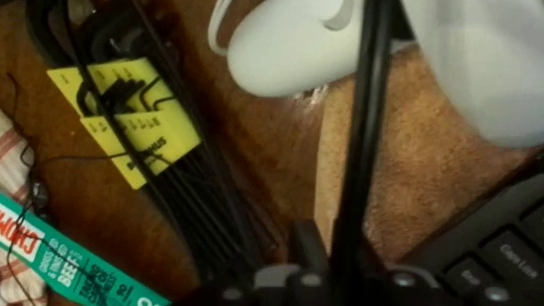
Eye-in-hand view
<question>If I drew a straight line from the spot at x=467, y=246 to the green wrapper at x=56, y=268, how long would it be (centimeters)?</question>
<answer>approx. 20.7cm</answer>
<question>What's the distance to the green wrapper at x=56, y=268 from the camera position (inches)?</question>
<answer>approx. 11.5in</answer>
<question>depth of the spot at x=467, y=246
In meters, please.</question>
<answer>approx. 0.229m</answer>
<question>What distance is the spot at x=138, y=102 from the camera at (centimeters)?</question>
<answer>approx. 25.7cm</answer>
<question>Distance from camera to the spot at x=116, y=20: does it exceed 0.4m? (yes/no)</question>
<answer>no</answer>
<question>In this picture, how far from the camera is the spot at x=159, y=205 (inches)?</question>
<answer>approx. 10.5in</answer>
